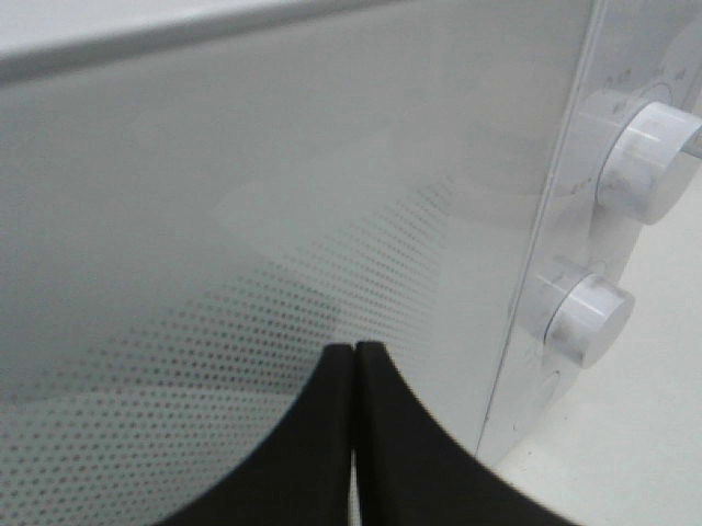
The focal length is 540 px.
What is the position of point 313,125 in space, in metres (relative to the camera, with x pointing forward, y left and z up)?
(0.101, 0.007, 0.021)

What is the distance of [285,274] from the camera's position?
0.112 meters

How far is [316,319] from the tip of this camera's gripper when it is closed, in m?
0.016

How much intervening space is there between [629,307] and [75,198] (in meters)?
0.262

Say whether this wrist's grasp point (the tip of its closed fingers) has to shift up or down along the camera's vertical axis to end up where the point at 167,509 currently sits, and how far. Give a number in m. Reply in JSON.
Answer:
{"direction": "down", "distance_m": 0.025}

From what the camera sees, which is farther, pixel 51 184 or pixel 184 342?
pixel 184 342

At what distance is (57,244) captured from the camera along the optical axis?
0.077 meters

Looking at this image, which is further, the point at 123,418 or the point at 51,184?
the point at 123,418

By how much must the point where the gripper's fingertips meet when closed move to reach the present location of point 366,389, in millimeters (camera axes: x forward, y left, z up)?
(-26, -3, 5)

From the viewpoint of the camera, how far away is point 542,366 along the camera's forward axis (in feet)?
0.931

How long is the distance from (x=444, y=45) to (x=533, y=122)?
5.7 cm

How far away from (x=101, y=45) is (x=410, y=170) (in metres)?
0.075

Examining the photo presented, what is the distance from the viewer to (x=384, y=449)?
76mm

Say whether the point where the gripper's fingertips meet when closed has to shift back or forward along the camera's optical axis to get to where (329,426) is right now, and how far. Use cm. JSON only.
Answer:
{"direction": "back", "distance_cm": 3.8}

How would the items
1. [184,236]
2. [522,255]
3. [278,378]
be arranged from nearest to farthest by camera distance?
1. [184,236]
2. [278,378]
3. [522,255]

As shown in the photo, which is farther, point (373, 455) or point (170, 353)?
point (170, 353)

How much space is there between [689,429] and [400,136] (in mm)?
348

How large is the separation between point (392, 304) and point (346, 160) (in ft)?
0.171

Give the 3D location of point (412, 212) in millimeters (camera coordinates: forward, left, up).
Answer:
(137, -16, 7)

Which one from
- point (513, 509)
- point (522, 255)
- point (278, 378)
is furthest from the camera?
point (522, 255)

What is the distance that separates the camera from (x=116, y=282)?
0.085 m

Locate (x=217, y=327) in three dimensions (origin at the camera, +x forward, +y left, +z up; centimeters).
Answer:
(10.4, 2.5, -1.7)

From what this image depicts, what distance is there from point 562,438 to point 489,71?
299 millimetres

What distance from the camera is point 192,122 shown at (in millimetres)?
83

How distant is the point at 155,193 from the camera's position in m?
0.084

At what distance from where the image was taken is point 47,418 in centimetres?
8.7

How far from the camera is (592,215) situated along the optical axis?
0.231m
